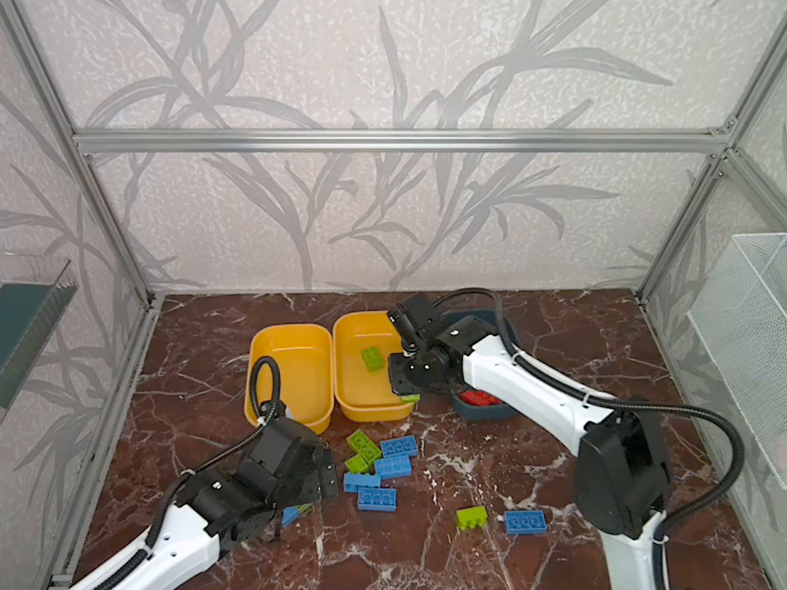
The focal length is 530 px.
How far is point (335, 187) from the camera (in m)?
1.065
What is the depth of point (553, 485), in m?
0.939
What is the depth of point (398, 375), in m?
0.834
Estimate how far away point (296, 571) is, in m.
0.837
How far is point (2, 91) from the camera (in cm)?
80.6
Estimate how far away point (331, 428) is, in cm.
100.6
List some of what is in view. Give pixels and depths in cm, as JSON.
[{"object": "blue lego", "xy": [368, 500], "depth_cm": 90.2}, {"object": "blue lego", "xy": [390, 466], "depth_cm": 93.8}, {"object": "green lego", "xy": [365, 452], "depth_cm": 95.3}, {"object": "blue lego", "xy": [401, 446], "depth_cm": 95.9}]
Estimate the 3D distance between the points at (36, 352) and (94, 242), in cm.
44.1
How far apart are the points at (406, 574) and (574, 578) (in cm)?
26.8
